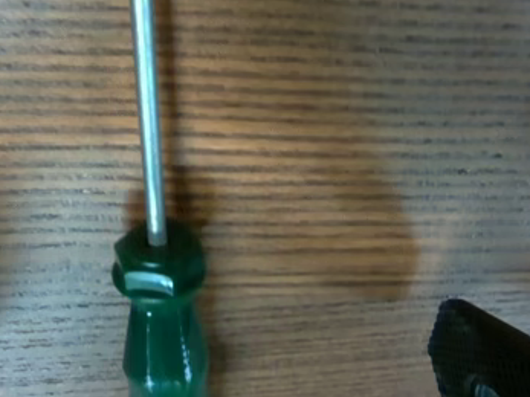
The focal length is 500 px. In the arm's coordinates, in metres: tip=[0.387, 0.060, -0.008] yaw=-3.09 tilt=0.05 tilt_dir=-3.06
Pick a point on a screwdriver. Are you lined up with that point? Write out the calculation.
Screwdriver: at (159, 267)
Spot straight below the gripper: (197, 323)
Offset right in the image ≈ -0.006 m
Offset up in the image ≈ 0.021 m
Image right, in the arm's axes = (cos(yaw), sin(yaw)) = (cos(-3.09), sin(-3.09)) = (-0.999, -0.052)
Image up, in the arm's axes = (-sin(yaw), cos(yaw)) = (0.052, -0.999)
Move = offset right × image right + offset up × image up = -0.006 × (-0.999, -0.052) + 0.021 × (0.052, -0.999) = (0.007, -0.021) m
New position = tip + move = (0.387, 0.060) + (0.007, -0.021) = (0.394, 0.039) m
Distance to move = √(0.007² + (-0.021)²) = 0.022 m
Lined up (within 0.02 m)? 0.022 ≥ 0.02, so no
